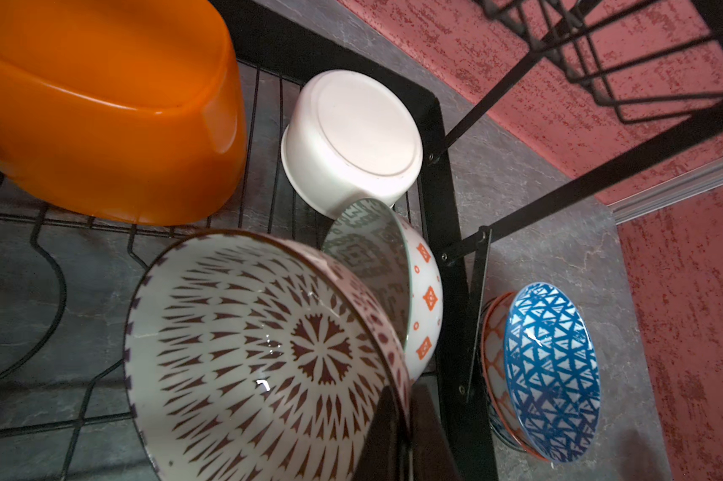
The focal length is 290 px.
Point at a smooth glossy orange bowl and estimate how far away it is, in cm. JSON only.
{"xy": [122, 108], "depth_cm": 11.2}
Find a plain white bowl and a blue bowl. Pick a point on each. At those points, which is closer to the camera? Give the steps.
Plain white bowl: at (350, 142), depth ≈ 19.6 cm
Blue bowl: at (549, 356), depth ≈ 26.1 cm
Compare the depths: 19.6 < 26.1
Closer: plain white bowl
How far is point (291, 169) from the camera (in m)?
0.211
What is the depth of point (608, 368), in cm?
41.2
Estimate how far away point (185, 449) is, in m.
0.116
